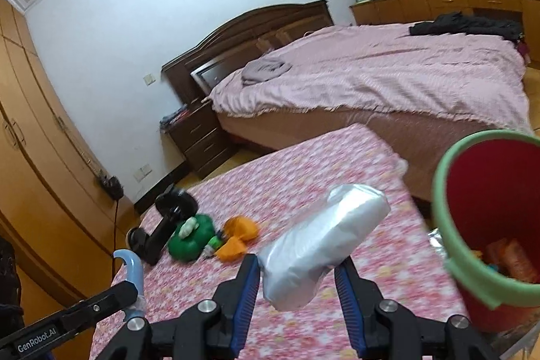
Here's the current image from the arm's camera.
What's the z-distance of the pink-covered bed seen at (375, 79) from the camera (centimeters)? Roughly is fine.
about 77 cm

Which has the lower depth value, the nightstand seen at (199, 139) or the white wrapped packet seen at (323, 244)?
the white wrapped packet

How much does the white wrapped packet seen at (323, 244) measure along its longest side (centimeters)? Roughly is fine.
about 7 cm

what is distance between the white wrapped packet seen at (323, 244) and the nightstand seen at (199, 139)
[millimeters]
about 1960 mm

